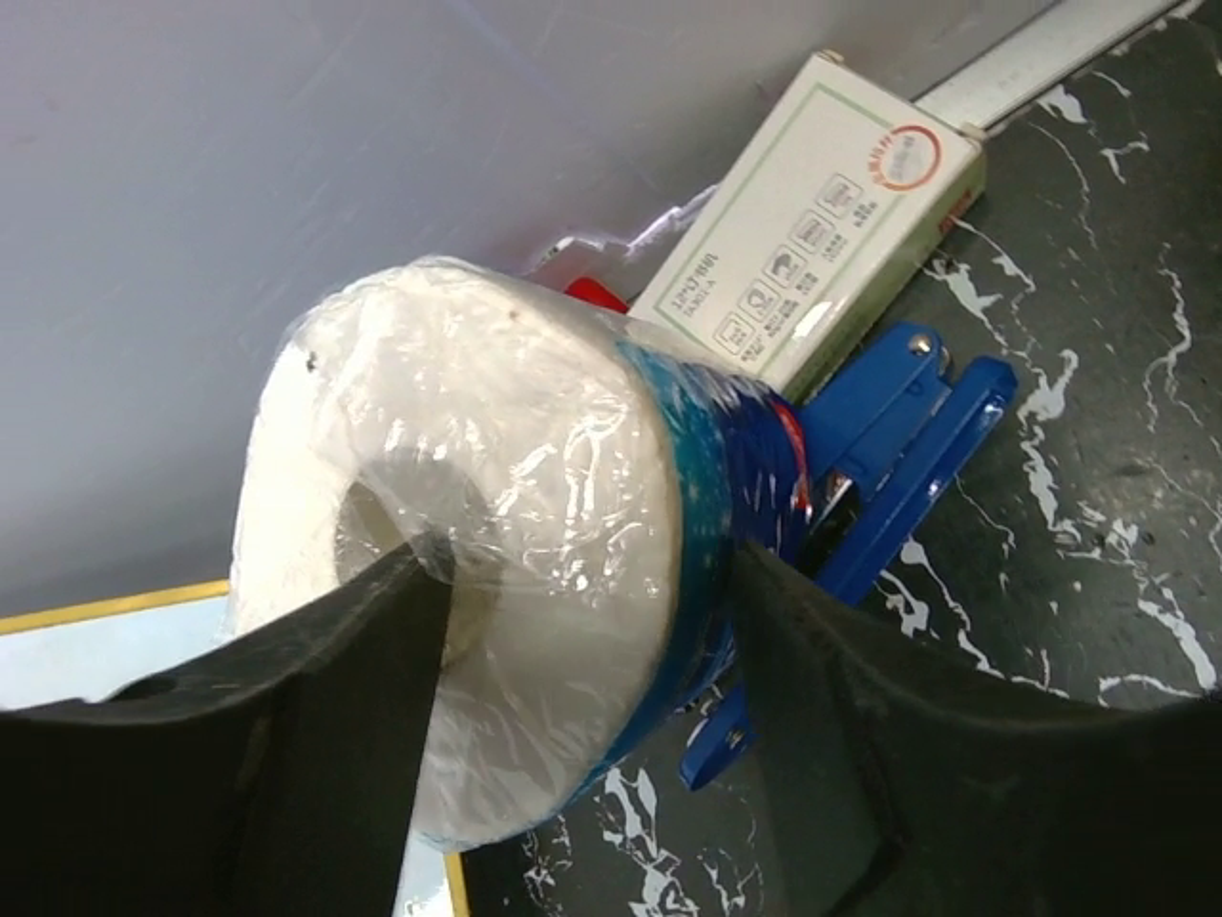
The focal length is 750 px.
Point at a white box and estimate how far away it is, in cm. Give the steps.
Position in the image: (850, 182)
Endpoints: (729, 174), (895, 293)
Size in pixels = √((895 - 729)² + (293 - 174)²) = 204 px
Actual size ≈ 6.0 cm
Depth = focal length × actual size / size in pixels = 750 × 6.0 / 204 = 22.1 cm
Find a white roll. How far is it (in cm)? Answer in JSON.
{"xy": [455, 402], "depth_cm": 12.9}
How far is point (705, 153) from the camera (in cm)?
23.6
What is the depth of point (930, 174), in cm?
19.5
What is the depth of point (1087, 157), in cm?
20.8
